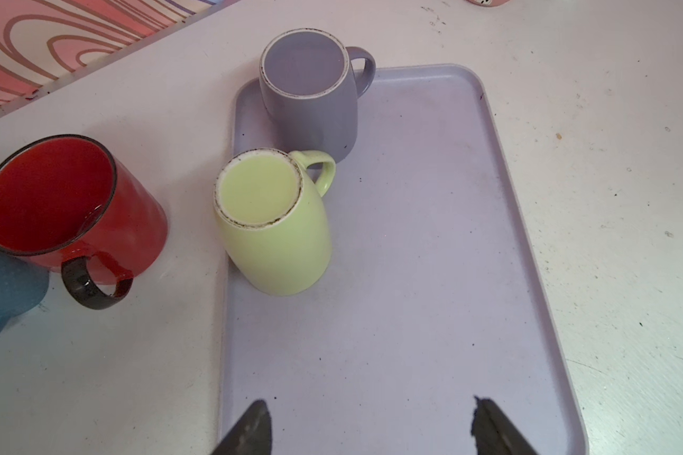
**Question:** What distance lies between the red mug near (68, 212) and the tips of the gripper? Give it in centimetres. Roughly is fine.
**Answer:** 33

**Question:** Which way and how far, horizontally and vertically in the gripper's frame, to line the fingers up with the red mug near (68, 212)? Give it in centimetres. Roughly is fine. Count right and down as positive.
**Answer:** [-25, 4]

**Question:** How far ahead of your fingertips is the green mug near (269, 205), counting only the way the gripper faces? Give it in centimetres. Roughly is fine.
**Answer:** 15

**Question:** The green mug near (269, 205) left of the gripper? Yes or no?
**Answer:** yes

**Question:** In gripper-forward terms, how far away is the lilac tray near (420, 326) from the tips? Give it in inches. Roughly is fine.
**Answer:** 7

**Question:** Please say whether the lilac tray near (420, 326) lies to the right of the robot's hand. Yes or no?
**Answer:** yes

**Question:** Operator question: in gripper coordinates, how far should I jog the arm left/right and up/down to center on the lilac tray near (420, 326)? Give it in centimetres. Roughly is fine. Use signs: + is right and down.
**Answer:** [4, 12]

